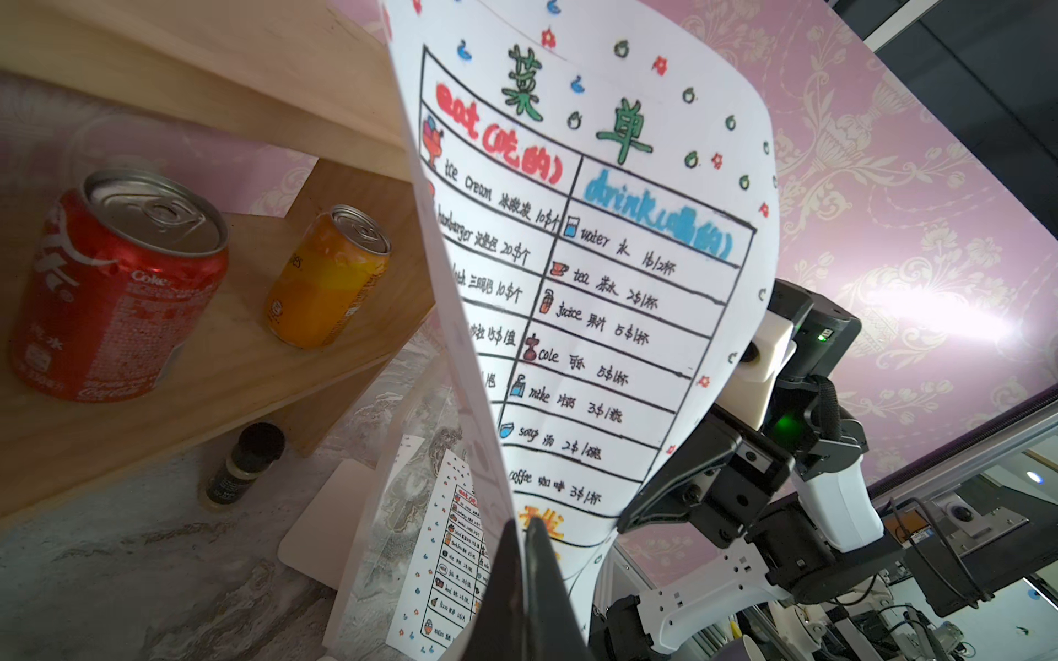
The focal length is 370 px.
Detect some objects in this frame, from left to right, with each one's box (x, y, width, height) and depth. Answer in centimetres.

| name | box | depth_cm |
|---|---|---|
| red soda can | [9, 170, 220, 232] | 16.5 |
| small black-capped bottle | [199, 422, 86, 89] | 36.8 |
| orange soda can | [266, 204, 125, 145] | 28.8 |

